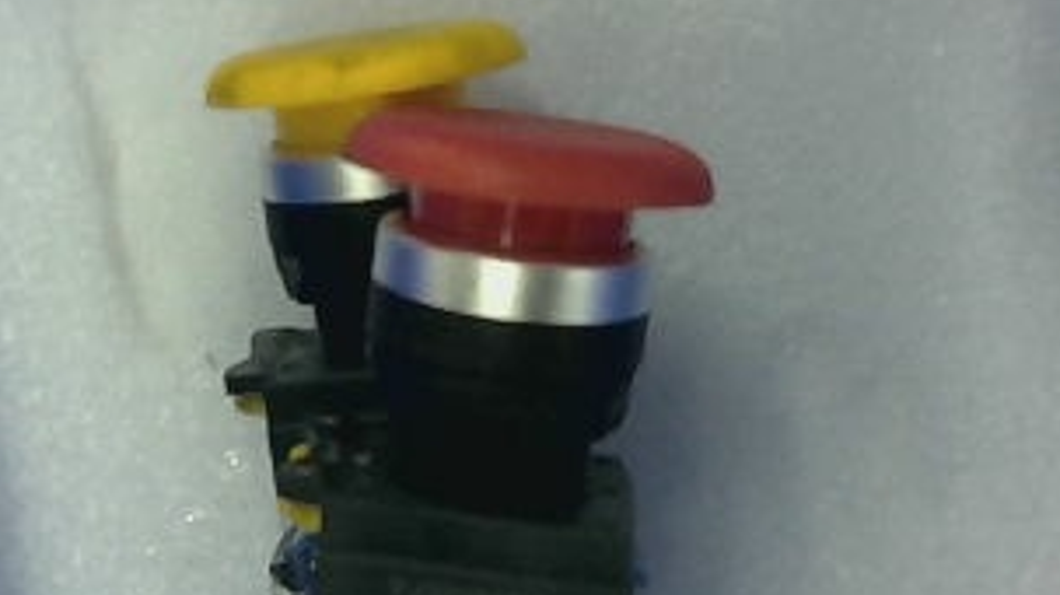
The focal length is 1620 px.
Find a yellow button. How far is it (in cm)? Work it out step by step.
Location: (323, 85)
Edges: (252, 108), (504, 66)
Size in pixels = √((504 - 252)² + (108 - 66)²) = 255 px
Physical size ≈ 3.0 cm
Depth = focal length × physical size / size in pixels = 1620 × 3.0 / 255 = 19.1 cm
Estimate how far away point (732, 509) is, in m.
0.221
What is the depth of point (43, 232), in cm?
22.1
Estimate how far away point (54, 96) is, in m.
0.219
